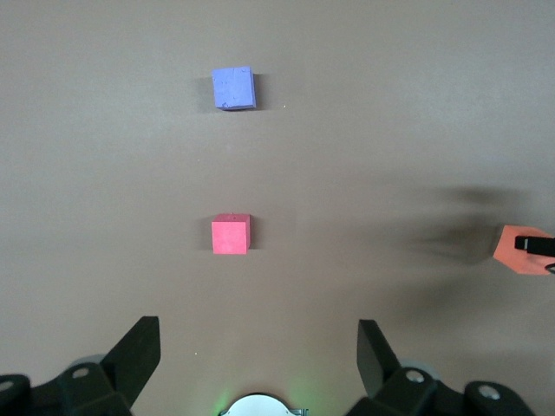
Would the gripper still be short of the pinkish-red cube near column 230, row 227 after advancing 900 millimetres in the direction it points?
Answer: no
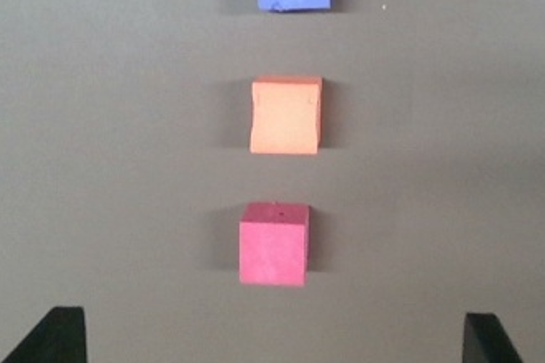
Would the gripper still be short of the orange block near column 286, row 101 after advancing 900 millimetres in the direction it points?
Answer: no
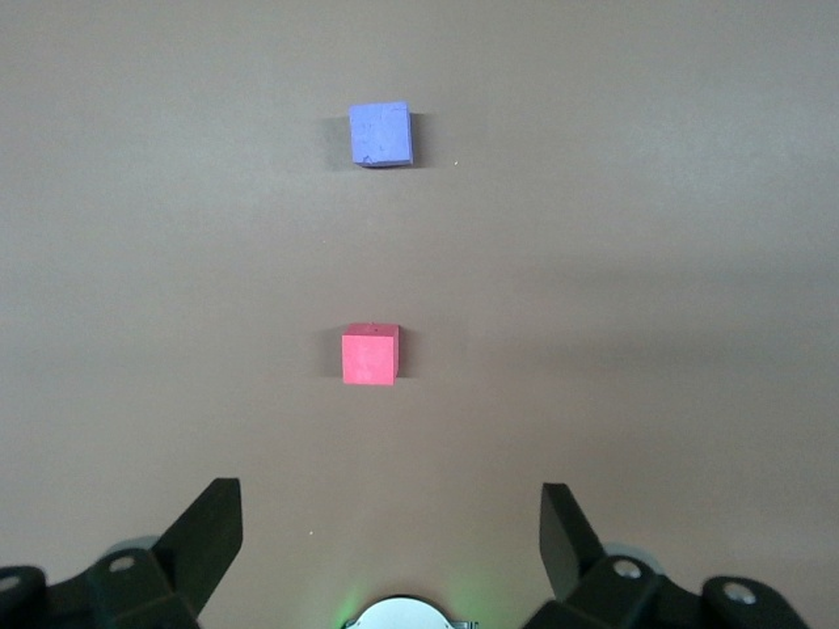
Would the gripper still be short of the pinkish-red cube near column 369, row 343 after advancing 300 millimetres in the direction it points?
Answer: yes
